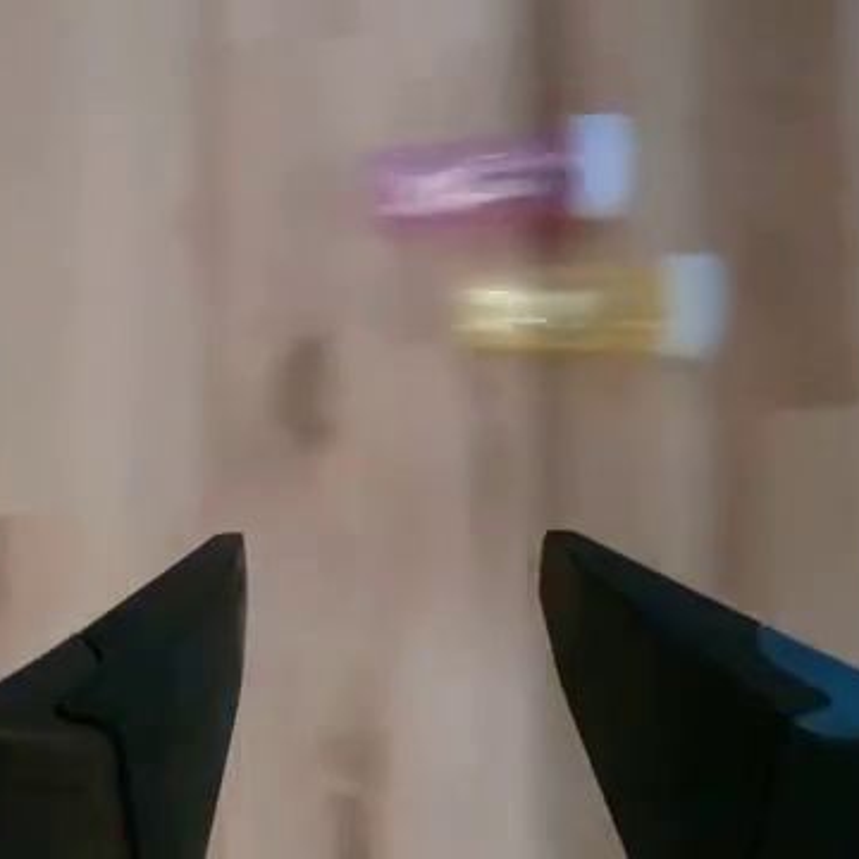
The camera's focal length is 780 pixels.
If you measured the yellow bottle at (643, 309) with a tape, what would you get along its longest side? (in centimeters) 7.2 cm.
Determine the physical width of the yellow bottle at (643, 309). (in centimeters) 2.3 cm.
What is the depth value of the yellow bottle at (643, 309)? (in centimeters) 20.8 cm.
